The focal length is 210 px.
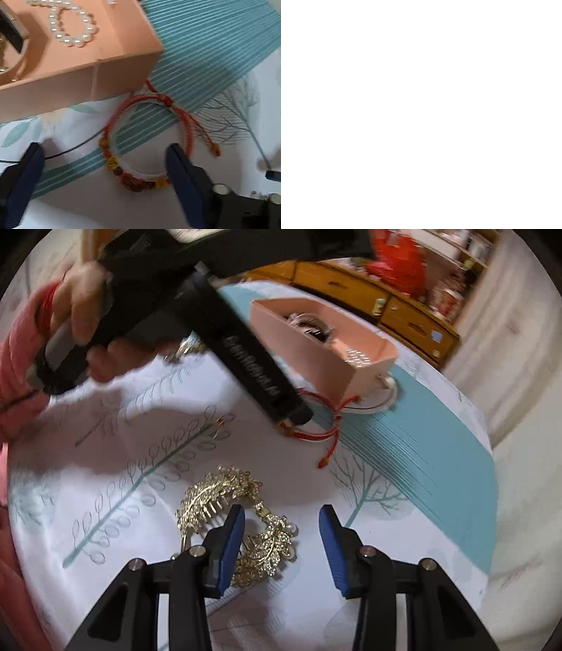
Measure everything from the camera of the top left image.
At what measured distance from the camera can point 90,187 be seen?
119 mm

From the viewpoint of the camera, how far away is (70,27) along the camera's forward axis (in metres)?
0.14

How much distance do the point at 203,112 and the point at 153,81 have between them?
4.5 cm

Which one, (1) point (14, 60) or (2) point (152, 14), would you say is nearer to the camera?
(1) point (14, 60)

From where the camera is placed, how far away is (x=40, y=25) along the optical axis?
14.0 centimetres

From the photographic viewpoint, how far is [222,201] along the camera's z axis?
72 millimetres

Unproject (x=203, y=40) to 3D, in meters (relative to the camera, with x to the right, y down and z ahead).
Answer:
(0.060, -0.066, 0.178)

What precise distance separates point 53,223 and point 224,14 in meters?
0.25

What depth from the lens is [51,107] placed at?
0.12 metres

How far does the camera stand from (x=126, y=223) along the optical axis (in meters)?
0.12

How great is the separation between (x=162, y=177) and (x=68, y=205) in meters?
0.06

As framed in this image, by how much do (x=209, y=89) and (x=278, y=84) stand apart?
0.333 feet

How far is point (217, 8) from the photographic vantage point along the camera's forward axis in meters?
0.20

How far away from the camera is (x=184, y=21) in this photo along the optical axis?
181mm

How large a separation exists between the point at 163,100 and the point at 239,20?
15.3 cm

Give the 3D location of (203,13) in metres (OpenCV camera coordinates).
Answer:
(0.069, -0.101, 0.192)

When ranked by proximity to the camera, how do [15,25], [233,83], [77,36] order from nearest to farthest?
[15,25]
[77,36]
[233,83]

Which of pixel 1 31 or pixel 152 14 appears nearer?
pixel 1 31

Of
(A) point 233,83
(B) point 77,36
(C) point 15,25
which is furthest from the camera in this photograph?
(A) point 233,83

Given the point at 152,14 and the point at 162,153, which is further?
the point at 152,14

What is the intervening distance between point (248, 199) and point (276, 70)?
18.3 centimetres

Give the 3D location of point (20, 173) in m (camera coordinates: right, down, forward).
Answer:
(-0.050, 0.027, 0.077)

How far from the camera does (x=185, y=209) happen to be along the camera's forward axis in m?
0.09
